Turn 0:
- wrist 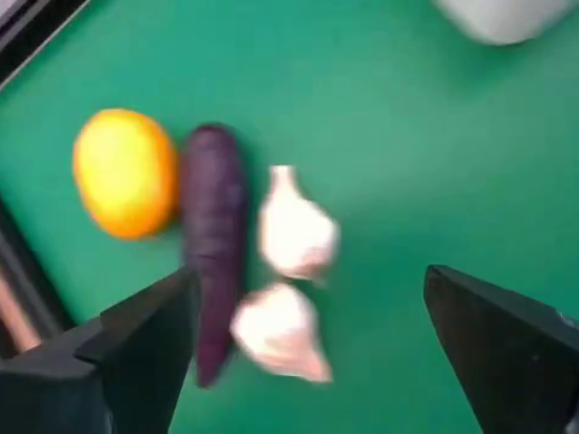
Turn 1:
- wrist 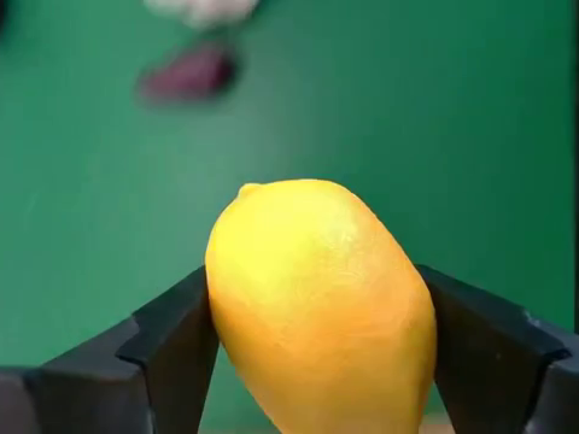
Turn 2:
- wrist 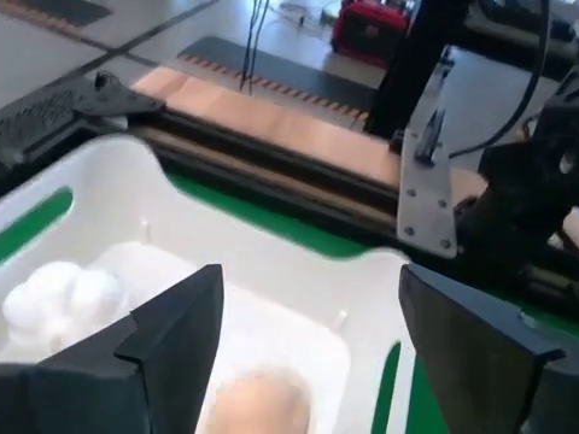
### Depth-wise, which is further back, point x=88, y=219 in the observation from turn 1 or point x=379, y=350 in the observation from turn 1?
point x=88, y=219 in the observation from turn 1

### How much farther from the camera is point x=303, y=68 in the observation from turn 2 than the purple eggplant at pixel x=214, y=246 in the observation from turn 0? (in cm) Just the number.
241.4

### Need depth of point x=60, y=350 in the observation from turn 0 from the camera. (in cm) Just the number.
6.1

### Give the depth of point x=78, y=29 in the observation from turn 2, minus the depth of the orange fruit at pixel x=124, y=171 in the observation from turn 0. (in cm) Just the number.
223.3

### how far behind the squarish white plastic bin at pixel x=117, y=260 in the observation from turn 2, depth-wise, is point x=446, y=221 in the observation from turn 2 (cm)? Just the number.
7.7

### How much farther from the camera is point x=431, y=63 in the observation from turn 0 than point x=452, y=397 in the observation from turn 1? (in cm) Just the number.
15.2

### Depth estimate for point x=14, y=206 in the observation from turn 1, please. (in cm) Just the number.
22.2

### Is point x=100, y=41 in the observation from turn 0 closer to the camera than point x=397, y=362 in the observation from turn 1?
no

